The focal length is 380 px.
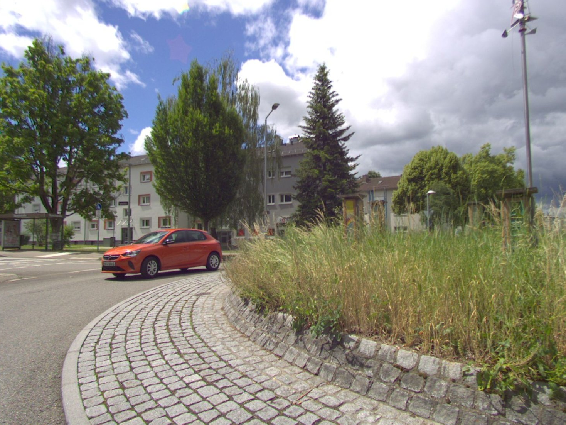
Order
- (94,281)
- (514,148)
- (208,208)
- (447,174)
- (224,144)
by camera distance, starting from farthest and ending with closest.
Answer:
(514,148)
(447,174)
(208,208)
(224,144)
(94,281)

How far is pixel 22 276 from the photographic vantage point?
44.5 ft

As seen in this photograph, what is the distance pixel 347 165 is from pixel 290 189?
8.10 metres

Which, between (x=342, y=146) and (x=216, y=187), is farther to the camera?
(x=342, y=146)

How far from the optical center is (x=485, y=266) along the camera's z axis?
3.38 meters

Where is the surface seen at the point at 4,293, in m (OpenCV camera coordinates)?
(-6.87, 1.94, 9.20)

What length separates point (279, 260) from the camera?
18.1 feet

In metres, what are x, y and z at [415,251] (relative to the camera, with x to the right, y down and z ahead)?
(1.29, 0.37, 3.81)

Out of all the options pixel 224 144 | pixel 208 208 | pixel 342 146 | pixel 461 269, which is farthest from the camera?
pixel 342 146

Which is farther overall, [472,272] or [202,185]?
[202,185]

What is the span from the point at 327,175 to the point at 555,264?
28890mm

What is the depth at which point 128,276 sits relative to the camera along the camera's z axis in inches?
470

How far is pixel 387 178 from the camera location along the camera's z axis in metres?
67.2

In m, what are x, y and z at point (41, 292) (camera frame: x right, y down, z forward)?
(-5.94, 1.92, 9.22)

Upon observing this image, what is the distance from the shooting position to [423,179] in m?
57.0

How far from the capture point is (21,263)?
740 inches

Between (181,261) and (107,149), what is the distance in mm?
21151

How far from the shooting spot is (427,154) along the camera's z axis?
53697 mm

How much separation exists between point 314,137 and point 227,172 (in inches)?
672

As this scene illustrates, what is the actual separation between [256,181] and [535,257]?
30127 millimetres

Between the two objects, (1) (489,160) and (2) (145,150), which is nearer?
(2) (145,150)

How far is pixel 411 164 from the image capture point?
177ft

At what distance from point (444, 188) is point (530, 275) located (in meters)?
47.8
